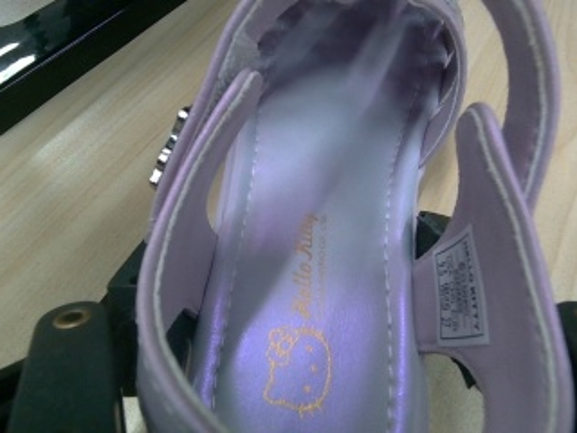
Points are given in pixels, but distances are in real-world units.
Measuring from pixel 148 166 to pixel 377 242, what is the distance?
0.261 ft

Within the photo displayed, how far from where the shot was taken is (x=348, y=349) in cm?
8.0

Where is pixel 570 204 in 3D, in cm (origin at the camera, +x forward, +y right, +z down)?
(12.9, 9.1, -0.4)

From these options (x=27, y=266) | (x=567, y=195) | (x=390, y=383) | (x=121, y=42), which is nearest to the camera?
(x=390, y=383)

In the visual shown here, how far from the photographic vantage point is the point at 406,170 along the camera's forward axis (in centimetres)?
10.4

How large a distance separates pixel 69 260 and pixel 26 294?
1.4cm

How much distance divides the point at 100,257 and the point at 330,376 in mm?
75

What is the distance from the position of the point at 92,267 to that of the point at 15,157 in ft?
0.174

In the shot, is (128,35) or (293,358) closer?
(293,358)

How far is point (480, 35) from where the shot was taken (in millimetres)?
174

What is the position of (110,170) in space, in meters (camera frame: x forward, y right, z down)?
(0.127, -0.059, -0.015)

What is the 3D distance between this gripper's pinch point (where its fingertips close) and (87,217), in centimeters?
6.7

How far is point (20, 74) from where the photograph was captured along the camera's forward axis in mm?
131

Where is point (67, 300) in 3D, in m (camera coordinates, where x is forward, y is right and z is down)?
(0.105, -0.061, 0.023)

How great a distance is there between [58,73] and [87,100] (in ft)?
0.047

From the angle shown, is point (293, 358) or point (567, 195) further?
point (567, 195)

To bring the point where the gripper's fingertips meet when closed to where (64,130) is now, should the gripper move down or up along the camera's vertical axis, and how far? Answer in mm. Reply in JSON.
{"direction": "up", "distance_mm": 38}

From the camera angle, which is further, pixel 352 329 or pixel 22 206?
pixel 22 206

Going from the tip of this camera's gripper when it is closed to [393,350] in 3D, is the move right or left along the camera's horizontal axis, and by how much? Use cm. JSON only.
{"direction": "right", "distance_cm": 1.7}

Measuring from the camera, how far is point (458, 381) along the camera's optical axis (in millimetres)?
90

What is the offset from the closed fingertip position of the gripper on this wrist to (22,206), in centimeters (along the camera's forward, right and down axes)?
(0.5, -8.8, -1.1)

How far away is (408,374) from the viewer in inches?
3.10

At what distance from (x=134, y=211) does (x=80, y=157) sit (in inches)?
1.20

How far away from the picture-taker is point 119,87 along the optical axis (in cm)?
14.7

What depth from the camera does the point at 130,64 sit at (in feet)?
0.504

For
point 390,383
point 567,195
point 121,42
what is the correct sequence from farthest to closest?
point 121,42, point 567,195, point 390,383

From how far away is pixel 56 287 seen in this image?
106 mm
